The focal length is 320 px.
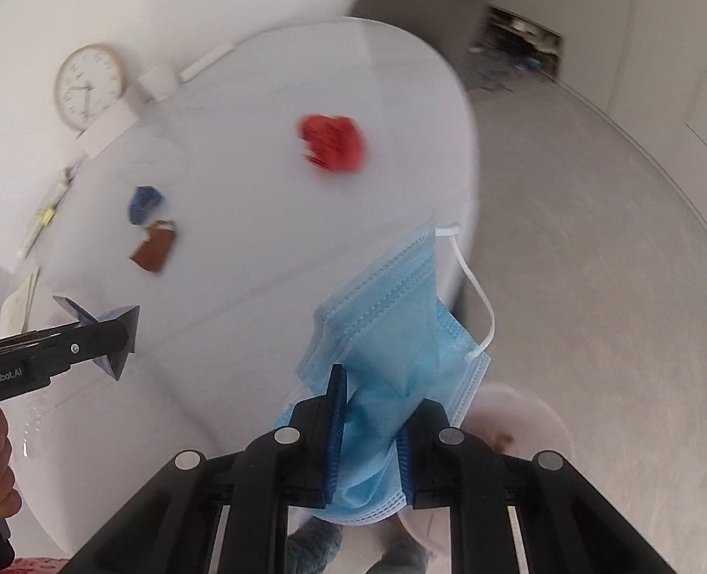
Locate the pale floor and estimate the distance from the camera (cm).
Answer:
[606,263], 88.9 cm

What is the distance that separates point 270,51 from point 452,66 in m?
0.403

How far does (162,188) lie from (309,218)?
27.6 cm

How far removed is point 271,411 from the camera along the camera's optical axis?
0.734 ft

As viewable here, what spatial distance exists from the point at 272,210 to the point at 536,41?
2007 millimetres

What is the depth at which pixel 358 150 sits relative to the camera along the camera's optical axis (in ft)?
0.976

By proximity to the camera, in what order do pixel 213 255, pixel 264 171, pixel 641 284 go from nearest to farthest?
pixel 213 255 → pixel 264 171 → pixel 641 284

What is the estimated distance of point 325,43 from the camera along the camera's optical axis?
489mm

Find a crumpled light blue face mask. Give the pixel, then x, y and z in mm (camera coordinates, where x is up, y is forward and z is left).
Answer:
(395, 326), at (-14, 116, -15)

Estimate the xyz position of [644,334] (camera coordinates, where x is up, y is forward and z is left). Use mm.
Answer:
(-155, 749, -969)

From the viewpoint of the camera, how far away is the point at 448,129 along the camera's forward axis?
11.82 inches

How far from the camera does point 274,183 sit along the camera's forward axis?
1.070ft

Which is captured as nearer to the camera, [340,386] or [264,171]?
[340,386]

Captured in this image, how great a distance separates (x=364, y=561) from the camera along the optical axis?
708 millimetres

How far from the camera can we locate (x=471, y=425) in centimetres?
52.7

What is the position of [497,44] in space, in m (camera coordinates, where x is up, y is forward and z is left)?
(1.672, 1.597, -0.959)

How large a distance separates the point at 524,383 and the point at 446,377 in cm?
86.2

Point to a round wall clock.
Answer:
[90, 86]

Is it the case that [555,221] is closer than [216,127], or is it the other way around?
[216,127]

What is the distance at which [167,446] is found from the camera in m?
0.231
